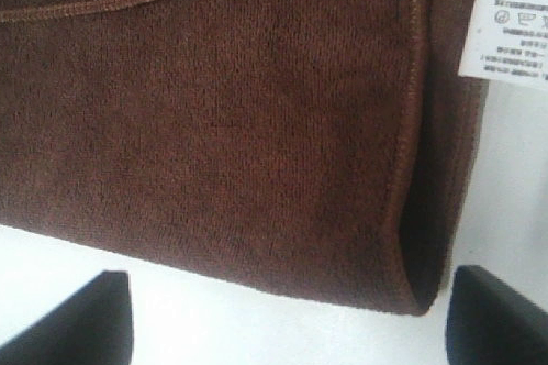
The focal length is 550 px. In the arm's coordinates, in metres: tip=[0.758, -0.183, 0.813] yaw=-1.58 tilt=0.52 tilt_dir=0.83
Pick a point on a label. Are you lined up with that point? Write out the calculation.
Label: pixel (526, 36)
Spot straight below the gripper: (320, 286)
Gap right in the image ≈ 0.047 m
Gap up in the image ≈ 0.057 m
Image right, in the arm's axes = (cos(yaw), sin(yaw)) = (cos(-1.58), sin(-1.58)) = (-0.009, -1.000)
Image up, in the arm's axes = (-sin(yaw), cos(yaw)) = (1.000, -0.009)
Move = gap right × image right + gap up × image up = 0.047 × (-0.009, -1.000) + 0.057 × (1.000, -0.009) = (0.057, -0.048) m
New position = tip + move = (0.758, -0.183) + (0.057, -0.048) = (0.815, -0.231) m
Length of the move = √(0.057² + (-0.048)²) = 0.075 m
Lined up (within 0.02 m)? 0.075 ≥ 0.02, so no
